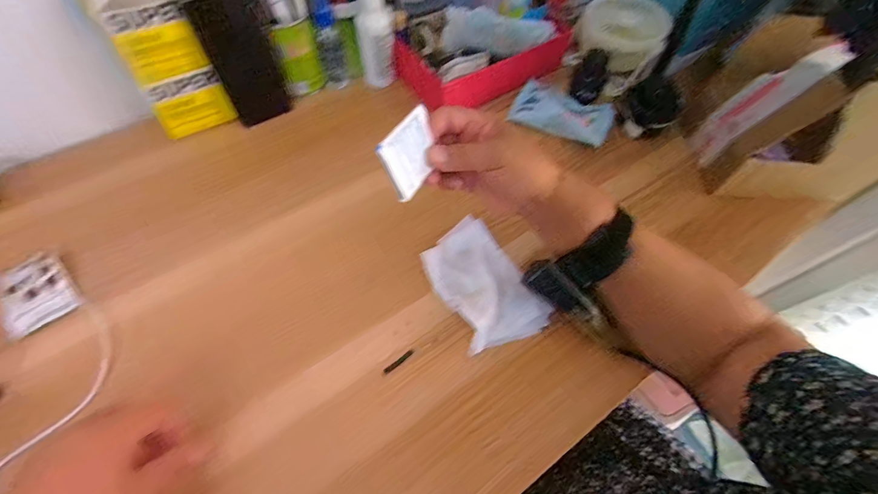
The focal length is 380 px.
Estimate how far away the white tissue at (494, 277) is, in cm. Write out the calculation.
Edges: (440, 238), (523, 339)
Physical size ≈ 13.3 cm
Apparent size = sqrt((523 - 440)^2 + (339 - 238)^2) = 131 px
Depth = focal length * physical size / apparent size = 380 * 13.3 / 131 = 38.6 cm
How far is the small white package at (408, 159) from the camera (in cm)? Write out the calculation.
Edges: (409, 112), (409, 201)
Physical size ≈ 6.8 cm
Apparent size = 201 - 112 = 89 px
Depth = focal length * physical size / apparent size = 380 * 6.8 / 89 = 29.0 cm
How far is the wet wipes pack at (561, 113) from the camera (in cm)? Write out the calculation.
Edges: (515, 98), (611, 130)
Physical size ≈ 13.4 cm
Apparent size = sqrt((611 - 515)^2 + (130 - 98)^2) = 101 px
Depth = focal length * physical size / apparent size = 380 * 13.4 / 101 = 50.4 cm
